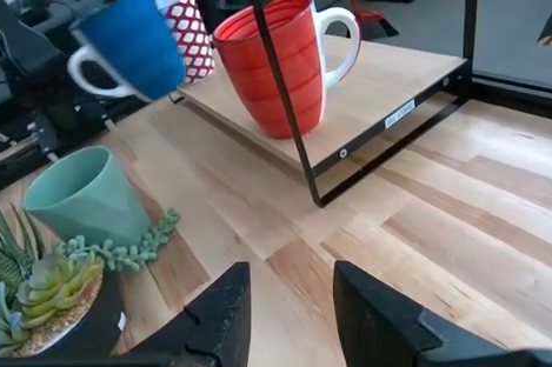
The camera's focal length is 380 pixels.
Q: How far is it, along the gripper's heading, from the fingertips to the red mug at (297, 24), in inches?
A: 8.8
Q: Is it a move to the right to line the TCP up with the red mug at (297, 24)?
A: Yes.
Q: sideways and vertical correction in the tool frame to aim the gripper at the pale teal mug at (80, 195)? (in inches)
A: left by 6.3; down by 1.7
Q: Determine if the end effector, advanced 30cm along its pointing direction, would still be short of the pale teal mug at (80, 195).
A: No.
